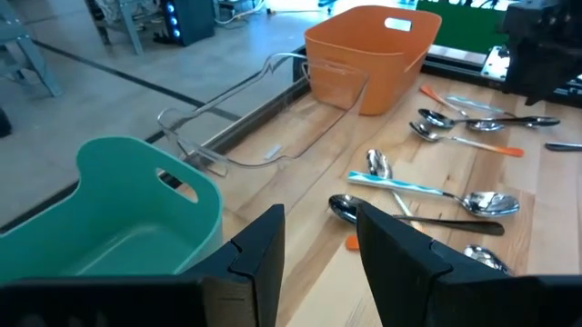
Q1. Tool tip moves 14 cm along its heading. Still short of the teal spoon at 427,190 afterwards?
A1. Yes.

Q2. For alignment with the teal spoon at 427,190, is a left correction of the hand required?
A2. No.

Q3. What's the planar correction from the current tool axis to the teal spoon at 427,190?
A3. 16.0 cm right and 10.1 cm down.

